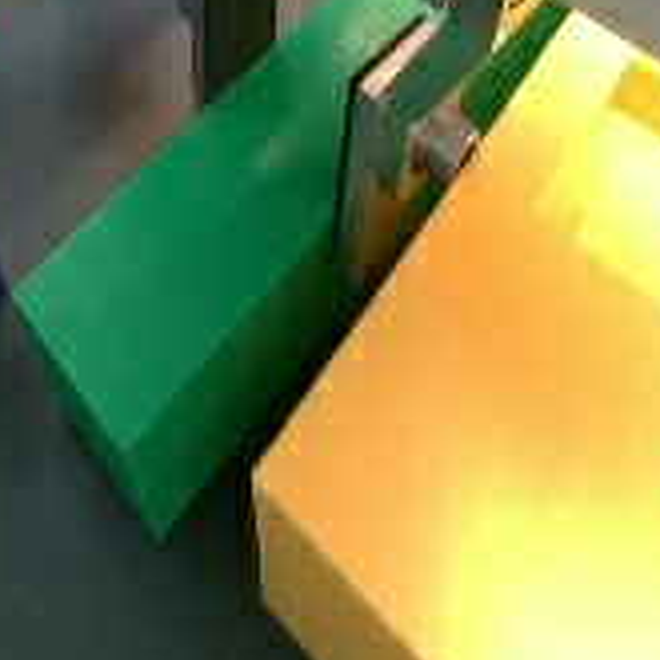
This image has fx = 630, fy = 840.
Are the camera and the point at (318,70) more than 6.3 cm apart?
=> yes
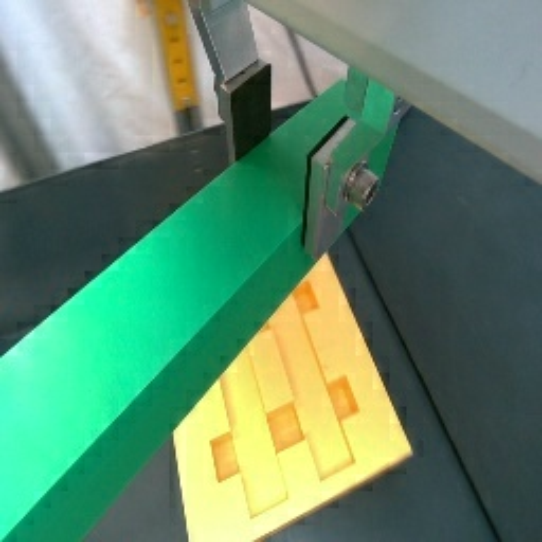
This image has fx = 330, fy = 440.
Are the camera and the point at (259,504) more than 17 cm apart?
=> yes
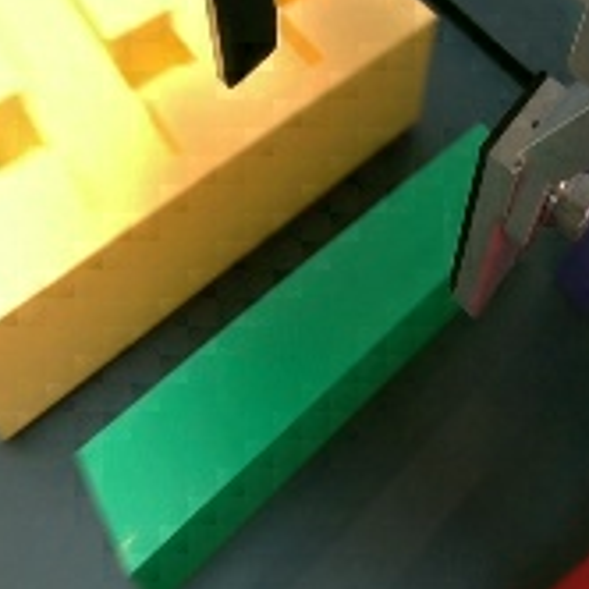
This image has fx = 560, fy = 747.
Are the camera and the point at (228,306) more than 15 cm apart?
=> yes
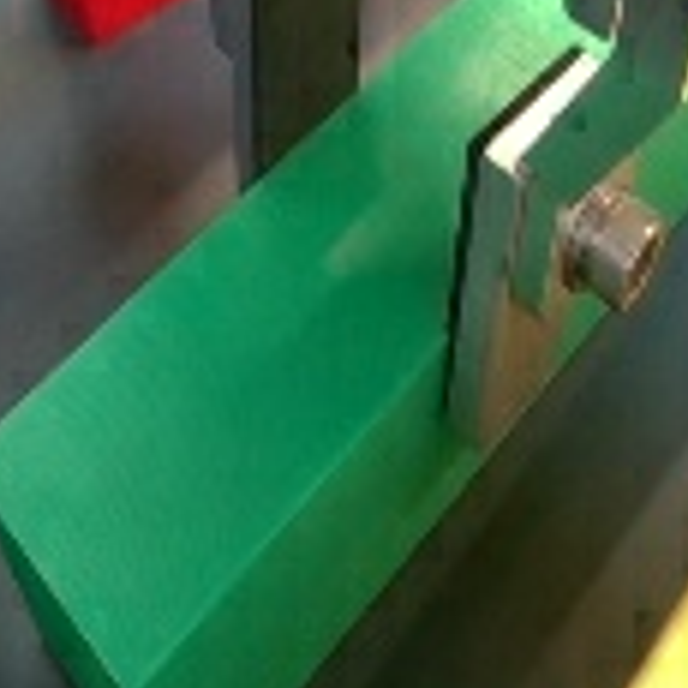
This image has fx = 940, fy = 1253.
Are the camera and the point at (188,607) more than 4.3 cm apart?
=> yes
